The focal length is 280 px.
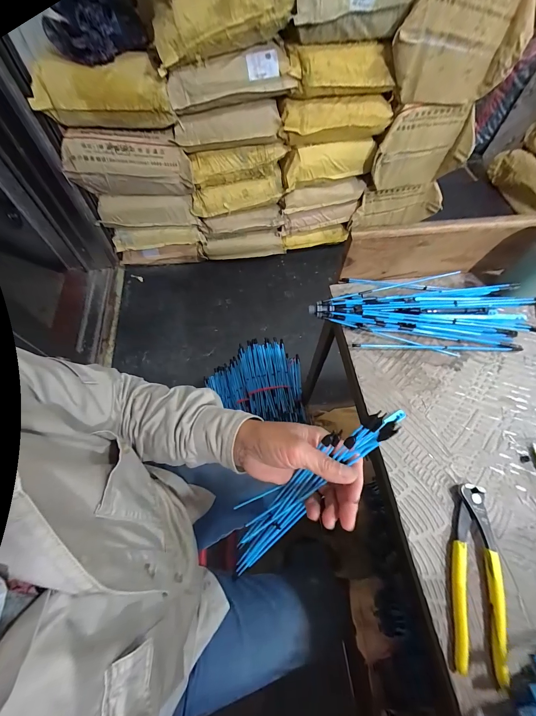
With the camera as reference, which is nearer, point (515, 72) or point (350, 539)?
point (350, 539)

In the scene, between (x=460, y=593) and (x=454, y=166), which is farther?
(x=454, y=166)

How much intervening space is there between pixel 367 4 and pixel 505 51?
1.590 ft

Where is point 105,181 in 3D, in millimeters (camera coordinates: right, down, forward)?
(-627, -679, 1091)

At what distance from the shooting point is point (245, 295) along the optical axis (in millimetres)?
1436

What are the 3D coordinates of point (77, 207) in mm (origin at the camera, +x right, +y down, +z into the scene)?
(-777, -615, 1153)

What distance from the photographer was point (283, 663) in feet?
1.342

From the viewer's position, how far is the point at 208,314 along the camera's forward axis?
1.408 m

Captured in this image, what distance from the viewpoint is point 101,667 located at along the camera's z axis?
0.163m

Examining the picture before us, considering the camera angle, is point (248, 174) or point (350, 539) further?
point (248, 174)

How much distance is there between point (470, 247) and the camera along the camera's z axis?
445 mm

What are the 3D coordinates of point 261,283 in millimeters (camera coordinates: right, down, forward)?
(-35, -380, 1444)

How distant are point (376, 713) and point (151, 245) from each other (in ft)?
5.719

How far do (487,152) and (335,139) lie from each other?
1.463m

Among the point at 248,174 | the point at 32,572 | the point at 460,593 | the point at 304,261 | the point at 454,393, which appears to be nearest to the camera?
the point at 32,572

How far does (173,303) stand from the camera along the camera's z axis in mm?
1435

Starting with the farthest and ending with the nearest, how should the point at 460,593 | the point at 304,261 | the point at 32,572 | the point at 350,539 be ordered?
1. the point at 304,261
2. the point at 350,539
3. the point at 460,593
4. the point at 32,572

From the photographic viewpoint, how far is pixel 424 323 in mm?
422

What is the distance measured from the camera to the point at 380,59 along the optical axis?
976 mm

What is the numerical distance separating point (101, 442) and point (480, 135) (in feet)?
8.824

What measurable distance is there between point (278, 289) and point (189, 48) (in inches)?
33.78

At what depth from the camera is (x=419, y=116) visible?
3.503ft

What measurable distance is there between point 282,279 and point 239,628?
1317mm
